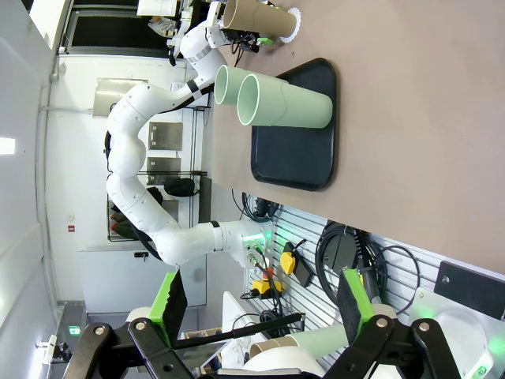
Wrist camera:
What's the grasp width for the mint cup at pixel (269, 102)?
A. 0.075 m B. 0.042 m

A.

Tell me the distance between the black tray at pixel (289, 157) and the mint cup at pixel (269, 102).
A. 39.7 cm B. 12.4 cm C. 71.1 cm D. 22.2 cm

D.

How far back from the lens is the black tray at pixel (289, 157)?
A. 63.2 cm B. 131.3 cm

A.

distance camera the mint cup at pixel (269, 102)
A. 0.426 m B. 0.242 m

A.

